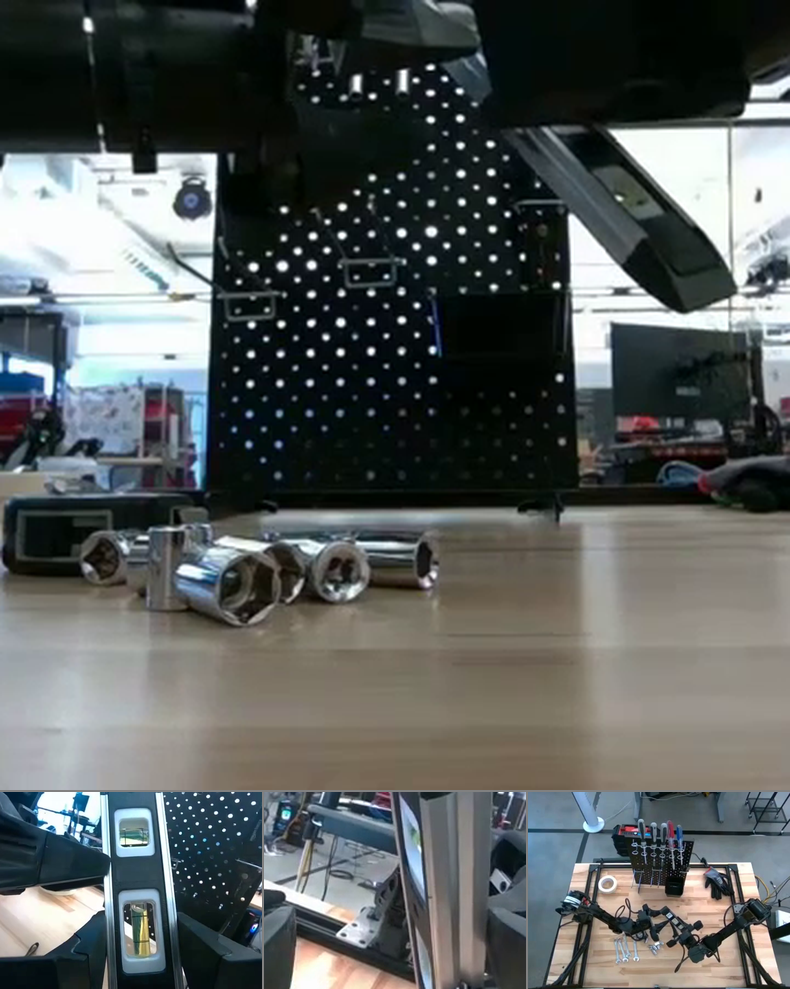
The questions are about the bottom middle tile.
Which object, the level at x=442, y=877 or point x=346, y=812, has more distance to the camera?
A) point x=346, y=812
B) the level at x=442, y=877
A

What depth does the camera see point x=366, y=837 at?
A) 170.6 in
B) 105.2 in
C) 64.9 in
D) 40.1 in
D

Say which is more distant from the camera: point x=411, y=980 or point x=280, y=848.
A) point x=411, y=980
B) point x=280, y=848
B

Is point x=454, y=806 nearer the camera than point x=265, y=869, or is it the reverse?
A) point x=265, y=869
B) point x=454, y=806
B

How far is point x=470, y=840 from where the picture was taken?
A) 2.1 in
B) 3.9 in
B

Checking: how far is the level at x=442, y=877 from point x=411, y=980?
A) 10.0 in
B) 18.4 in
B

